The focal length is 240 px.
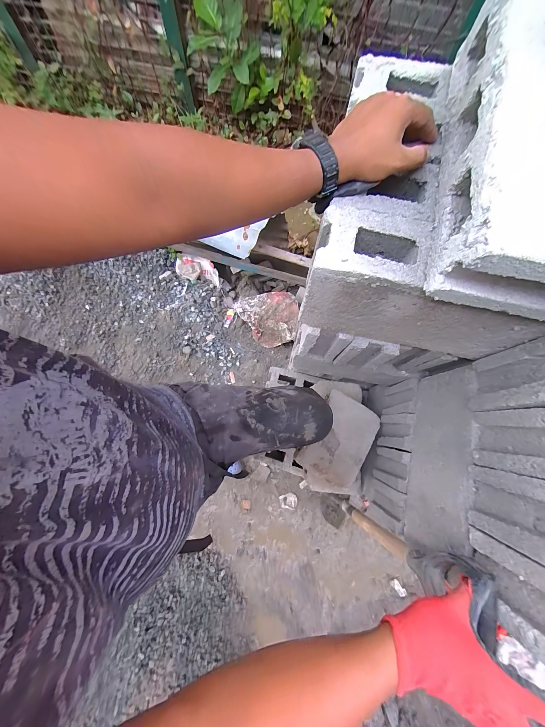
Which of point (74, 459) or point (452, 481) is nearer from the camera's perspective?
point (74, 459)

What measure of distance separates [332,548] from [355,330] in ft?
4.29

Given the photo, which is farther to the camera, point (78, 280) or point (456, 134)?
point (78, 280)

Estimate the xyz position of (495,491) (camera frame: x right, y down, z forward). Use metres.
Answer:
(0.349, 0.200, 0.381)

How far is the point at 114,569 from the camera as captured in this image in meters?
0.26

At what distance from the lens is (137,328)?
1.45 meters

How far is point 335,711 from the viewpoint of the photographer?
24.5 centimetres

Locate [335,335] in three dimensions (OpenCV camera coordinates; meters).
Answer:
(0.133, -0.059, 0.517)

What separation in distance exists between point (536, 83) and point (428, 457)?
590mm

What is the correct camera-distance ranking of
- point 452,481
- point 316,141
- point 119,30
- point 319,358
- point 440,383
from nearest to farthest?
1. point 316,141
2. point 452,481
3. point 440,383
4. point 319,358
5. point 119,30

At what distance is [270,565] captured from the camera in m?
1.24

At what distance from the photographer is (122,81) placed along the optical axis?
127.7 centimetres

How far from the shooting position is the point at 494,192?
0.712 feet

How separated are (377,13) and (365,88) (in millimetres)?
1029

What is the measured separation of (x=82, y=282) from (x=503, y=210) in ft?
6.07

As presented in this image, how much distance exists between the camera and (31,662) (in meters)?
0.15

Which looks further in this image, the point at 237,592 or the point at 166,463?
the point at 237,592

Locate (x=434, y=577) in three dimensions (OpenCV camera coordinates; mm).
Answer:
(281, 369, 420)

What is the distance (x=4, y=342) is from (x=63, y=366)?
0.05 metres

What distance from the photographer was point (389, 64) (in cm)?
37.2

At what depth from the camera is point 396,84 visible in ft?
1.24

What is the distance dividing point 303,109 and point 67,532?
156.3cm

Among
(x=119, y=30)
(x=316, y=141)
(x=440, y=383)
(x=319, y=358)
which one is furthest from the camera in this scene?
(x=119, y=30)
